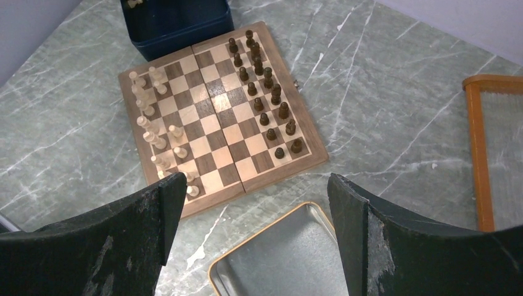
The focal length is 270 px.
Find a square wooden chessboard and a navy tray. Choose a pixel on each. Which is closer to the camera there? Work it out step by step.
Square wooden chessboard: at (206, 104), depth ≈ 46.0 cm
Navy tray: at (169, 24), depth ≈ 53.5 cm
Depths: 46.0 < 53.5
Closer to the camera: square wooden chessboard
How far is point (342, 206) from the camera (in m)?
0.120
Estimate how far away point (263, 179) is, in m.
0.422
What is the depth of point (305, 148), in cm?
43.3
